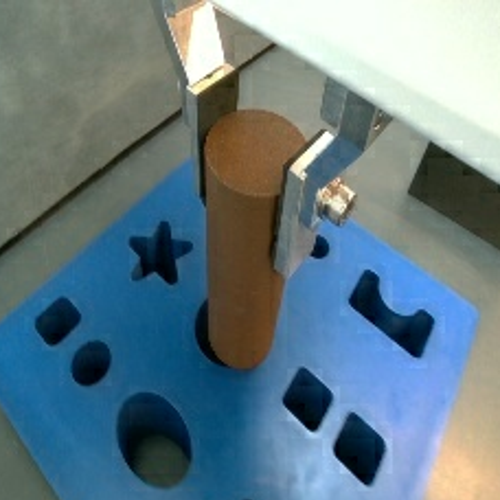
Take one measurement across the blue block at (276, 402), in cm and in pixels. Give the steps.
True size ≈ 25.2 cm
Edge pixels: (7, 318), (436, 453)
Size in the image = √((436 - 7)² + (453 - 318)²) = 450 px
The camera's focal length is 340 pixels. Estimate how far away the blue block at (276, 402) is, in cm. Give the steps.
Distance from the camera = focal length × true size / size in the image = 340 × 25.2 / 450 = 19.0 cm
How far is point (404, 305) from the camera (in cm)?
22.6
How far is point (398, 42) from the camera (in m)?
0.07
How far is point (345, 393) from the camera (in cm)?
19.5
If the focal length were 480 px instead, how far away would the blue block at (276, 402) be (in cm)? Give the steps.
Distance from the camera = focal length × true size / size in the image = 480 × 25.2 / 450 = 26.9 cm
